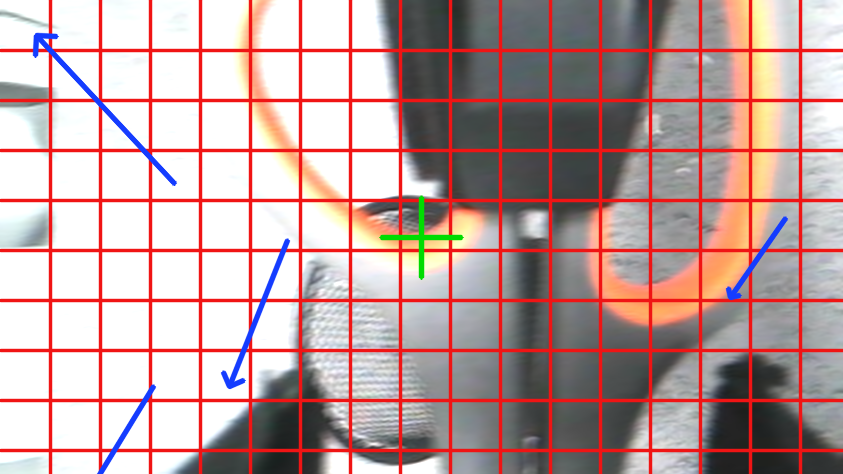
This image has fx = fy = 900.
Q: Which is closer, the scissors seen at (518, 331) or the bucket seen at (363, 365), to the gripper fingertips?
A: the scissors
